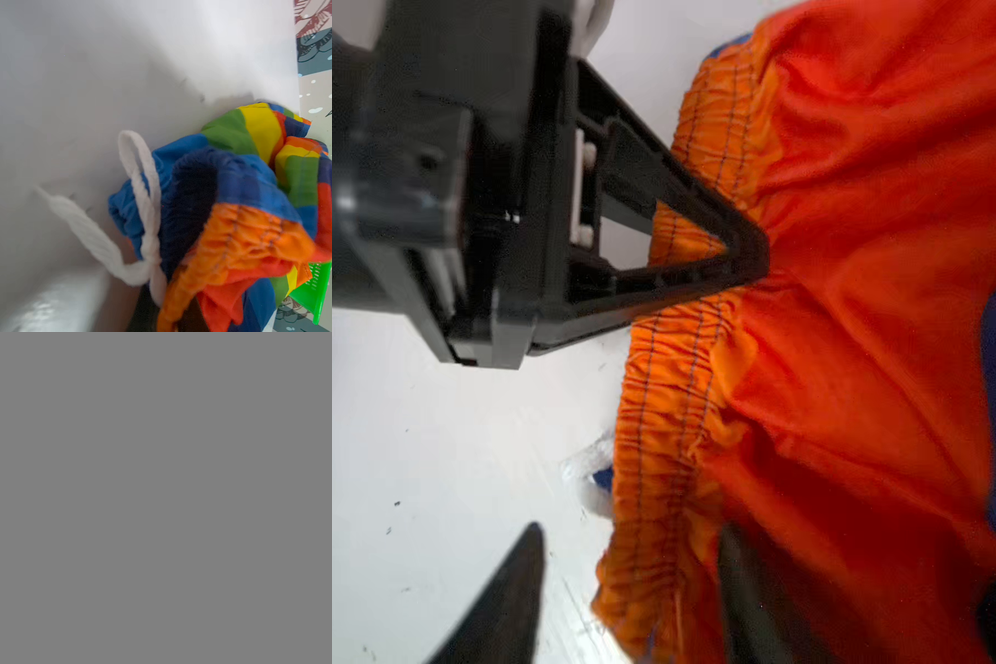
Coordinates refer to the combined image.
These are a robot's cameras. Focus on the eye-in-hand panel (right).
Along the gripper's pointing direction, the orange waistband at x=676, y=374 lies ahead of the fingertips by 3.6 centimeters.
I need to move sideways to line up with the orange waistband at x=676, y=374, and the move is 1.5 centimeters to the right.
